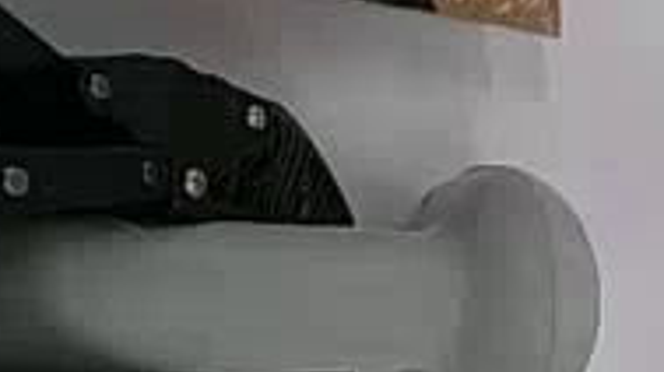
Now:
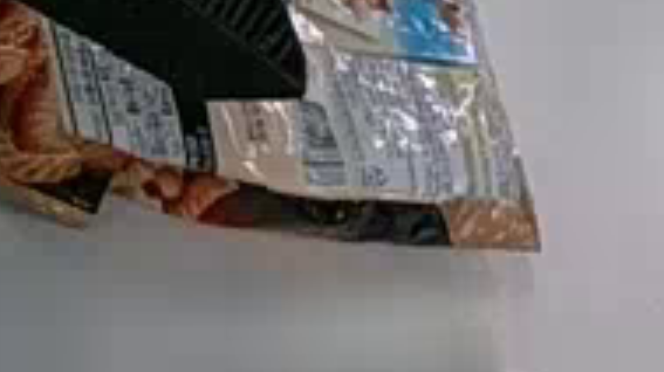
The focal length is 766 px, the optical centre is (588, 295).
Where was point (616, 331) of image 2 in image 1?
[641, 155]
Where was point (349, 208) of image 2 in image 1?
out of view
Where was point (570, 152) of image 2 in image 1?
out of view
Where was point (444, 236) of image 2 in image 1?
out of view
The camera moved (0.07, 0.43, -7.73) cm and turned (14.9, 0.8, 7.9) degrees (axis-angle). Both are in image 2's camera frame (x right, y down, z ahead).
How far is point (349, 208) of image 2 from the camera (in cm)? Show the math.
Match in image 1: out of view, so can't triangulate
Depth: about 28.7 cm
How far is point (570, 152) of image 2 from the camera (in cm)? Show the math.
Match in image 1: out of view, so can't triangulate
Depth: about 43.2 cm
